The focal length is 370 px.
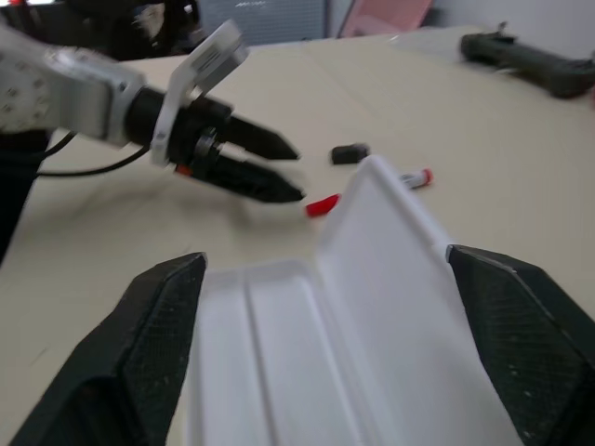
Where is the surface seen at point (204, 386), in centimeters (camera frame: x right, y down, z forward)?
(-5.1, 9.3, 20.5)

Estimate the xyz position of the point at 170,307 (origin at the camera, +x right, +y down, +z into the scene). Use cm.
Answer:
(-2.5, 1.7, 7.5)

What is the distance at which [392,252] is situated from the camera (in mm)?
185

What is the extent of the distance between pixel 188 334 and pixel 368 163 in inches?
6.26

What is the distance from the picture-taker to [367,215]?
0.691ft

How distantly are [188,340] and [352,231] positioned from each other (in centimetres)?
15.3

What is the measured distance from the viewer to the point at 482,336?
8.4 cm

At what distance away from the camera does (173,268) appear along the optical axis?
0.082m

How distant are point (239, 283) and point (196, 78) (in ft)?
0.481

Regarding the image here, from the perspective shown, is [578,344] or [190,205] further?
[190,205]

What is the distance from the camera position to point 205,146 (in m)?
0.269

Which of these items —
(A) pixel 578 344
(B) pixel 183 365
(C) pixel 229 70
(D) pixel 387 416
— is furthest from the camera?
(C) pixel 229 70

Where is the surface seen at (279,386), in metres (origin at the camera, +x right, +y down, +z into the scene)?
(-0.008, 0.093, 0.206)

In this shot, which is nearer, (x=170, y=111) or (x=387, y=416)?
(x=387, y=416)

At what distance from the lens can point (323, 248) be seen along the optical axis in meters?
0.250

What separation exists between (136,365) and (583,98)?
2.187ft

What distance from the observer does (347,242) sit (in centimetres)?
22.7

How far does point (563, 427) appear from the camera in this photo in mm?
61

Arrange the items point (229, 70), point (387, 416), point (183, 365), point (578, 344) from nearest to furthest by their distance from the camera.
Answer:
point (578, 344)
point (183, 365)
point (387, 416)
point (229, 70)

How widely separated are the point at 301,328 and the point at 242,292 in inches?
2.00

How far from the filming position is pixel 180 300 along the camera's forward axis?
8.1 cm

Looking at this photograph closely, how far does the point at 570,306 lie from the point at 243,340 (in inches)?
7.57

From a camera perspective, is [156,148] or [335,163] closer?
[156,148]
